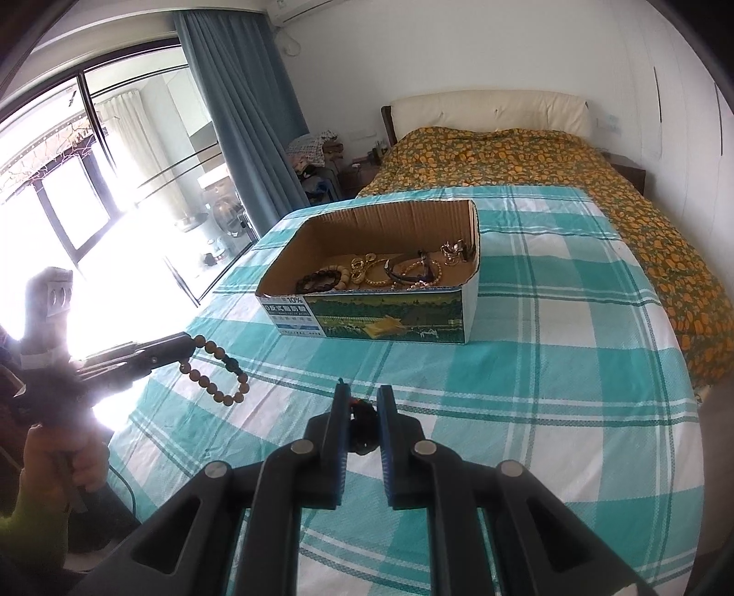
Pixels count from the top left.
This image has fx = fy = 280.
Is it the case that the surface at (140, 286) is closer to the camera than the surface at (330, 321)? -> No.
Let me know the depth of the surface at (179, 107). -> 1.79 m or so.
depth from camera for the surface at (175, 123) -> I'd estimate 1.91 m.
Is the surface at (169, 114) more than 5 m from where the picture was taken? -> No.
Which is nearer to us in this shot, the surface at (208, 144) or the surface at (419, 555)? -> The surface at (419, 555) is nearer the lens.
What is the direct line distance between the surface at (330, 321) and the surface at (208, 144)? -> My estimate is 2.85 m.
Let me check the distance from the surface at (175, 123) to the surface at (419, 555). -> Around 3.43 m.
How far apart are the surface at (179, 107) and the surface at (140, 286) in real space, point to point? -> It comes to 1.89 m.
